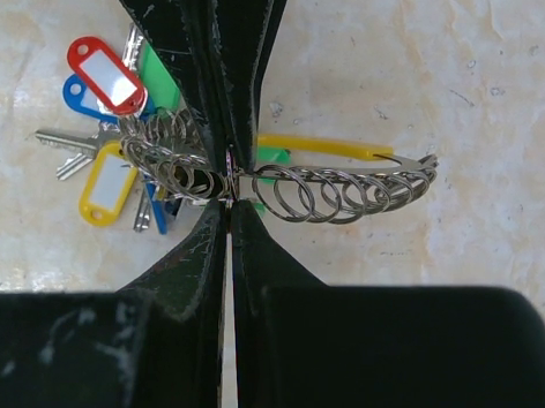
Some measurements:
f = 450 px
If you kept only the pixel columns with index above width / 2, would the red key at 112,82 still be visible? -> No
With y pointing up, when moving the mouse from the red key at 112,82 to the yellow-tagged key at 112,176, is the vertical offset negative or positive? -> Negative
